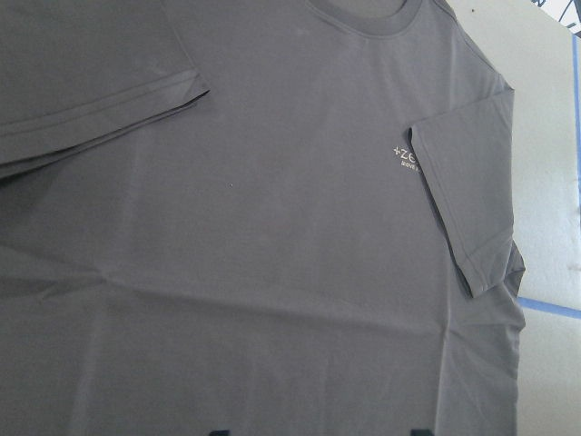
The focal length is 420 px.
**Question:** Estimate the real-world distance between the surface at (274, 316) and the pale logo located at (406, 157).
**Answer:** 19.8 cm

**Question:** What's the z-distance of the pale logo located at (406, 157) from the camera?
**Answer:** 39.4 cm

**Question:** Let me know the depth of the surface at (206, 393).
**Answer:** 26.9 cm

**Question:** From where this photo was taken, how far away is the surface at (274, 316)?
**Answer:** 30.1 cm

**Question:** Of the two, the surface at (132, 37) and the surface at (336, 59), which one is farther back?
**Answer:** the surface at (336, 59)

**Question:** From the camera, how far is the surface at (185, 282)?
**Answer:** 27.4 cm

